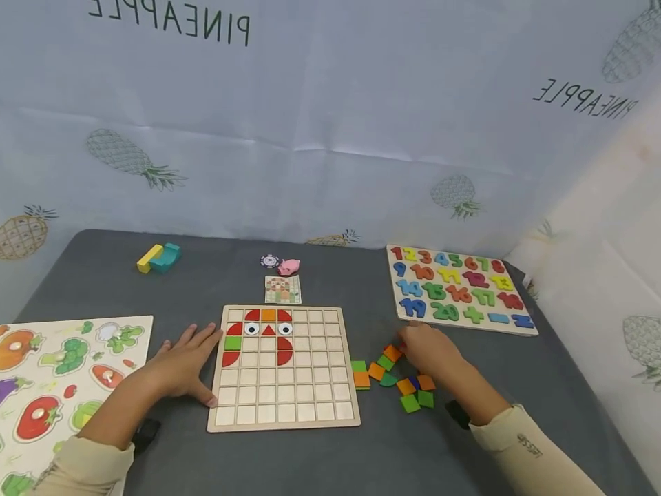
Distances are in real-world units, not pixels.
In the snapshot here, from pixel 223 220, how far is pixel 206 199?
2.87 inches

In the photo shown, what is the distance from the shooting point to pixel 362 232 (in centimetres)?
73.5

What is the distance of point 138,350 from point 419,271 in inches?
22.84

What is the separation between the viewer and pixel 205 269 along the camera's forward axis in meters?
0.633

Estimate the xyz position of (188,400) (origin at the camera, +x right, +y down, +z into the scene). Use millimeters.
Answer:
(-205, 245, 446)

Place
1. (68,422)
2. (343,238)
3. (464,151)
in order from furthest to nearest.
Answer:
(343,238)
(464,151)
(68,422)

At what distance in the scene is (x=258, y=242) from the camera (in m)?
0.742

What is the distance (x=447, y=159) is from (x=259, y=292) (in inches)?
17.75

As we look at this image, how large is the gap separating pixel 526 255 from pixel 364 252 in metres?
0.421

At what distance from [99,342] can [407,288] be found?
22.63 inches

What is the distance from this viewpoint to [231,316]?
22.10 inches

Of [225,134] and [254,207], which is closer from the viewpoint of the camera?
[225,134]

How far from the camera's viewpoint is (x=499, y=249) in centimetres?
83.0

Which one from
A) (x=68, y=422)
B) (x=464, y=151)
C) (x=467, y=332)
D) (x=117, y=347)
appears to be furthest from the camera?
(x=467, y=332)

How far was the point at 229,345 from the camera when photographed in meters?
0.523

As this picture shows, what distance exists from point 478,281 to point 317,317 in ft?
1.331

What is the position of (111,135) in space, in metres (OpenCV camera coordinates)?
(-0.344, -0.195, 0.476)

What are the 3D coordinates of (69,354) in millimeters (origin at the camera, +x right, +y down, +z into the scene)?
(-396, 180, 457)

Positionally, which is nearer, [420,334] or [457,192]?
[420,334]

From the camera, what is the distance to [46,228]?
23.55 inches

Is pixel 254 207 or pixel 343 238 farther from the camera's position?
pixel 343 238

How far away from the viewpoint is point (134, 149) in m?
0.498

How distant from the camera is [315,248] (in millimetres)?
753
